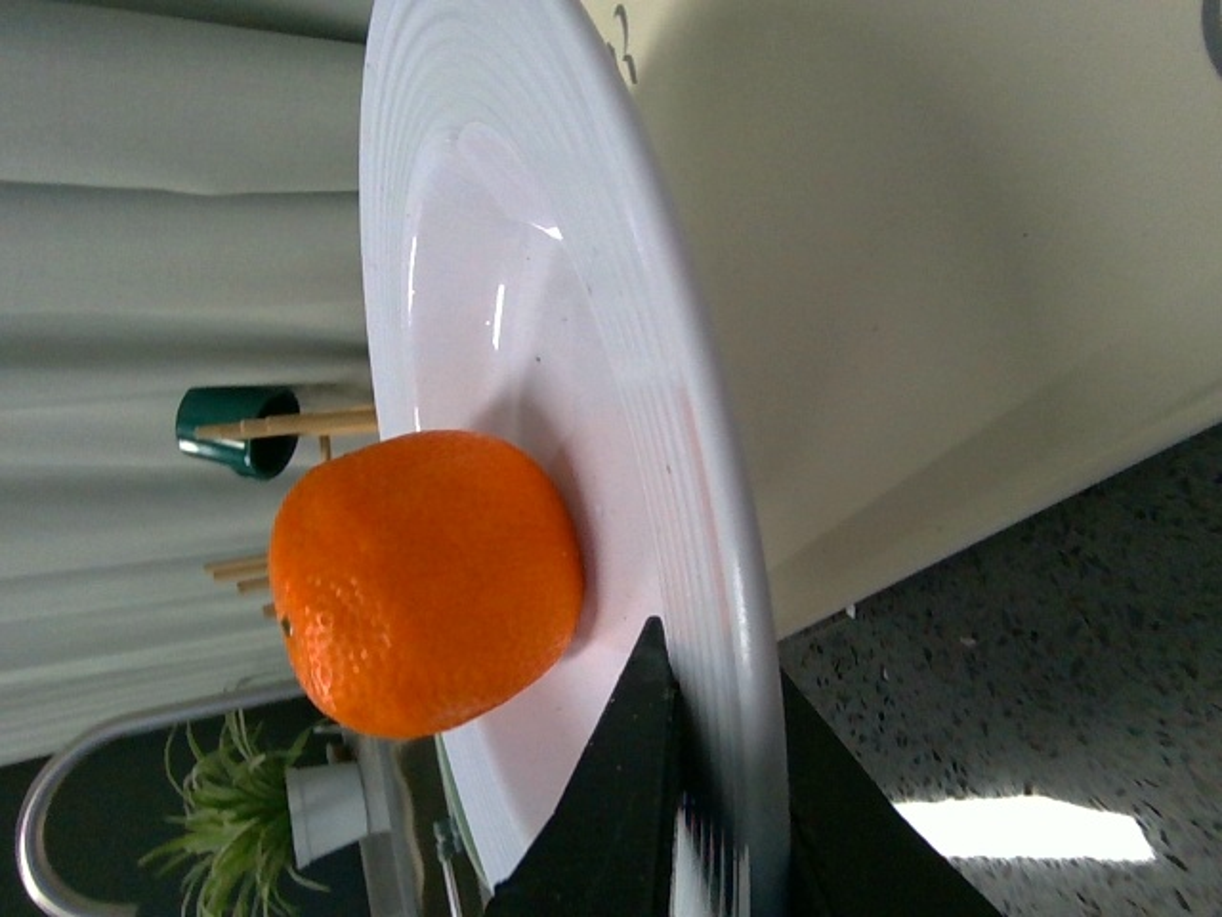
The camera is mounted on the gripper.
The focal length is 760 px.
**Question:** How wide is the orange, so I know how far to open the claw?
**Answer:** 6.1 cm

**Question:** Please tell me the depth of the orange as seen from the camera.
**Answer:** 14.6 cm

